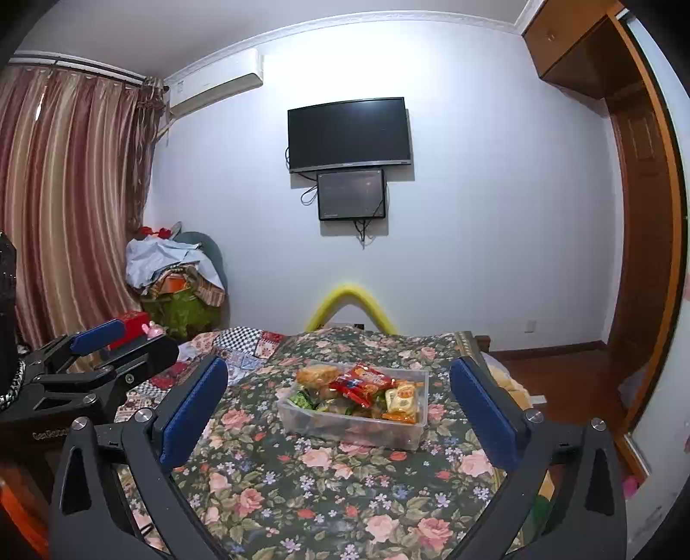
I'd like the distance from the camera to pixel (264, 269). No need to be exact. Tell me briefly.
1.8 meters from the camera.
Please estimate how far pixel (331, 351) lies from pixel (330, 185). No need to be exact. Tell me briefly.
They're about 1.1 meters apart.
Which of pixel (331, 351) and pixel (448, 153) is at the greater distance from the camera? Tell me briefly.
The more distant is pixel (448, 153).
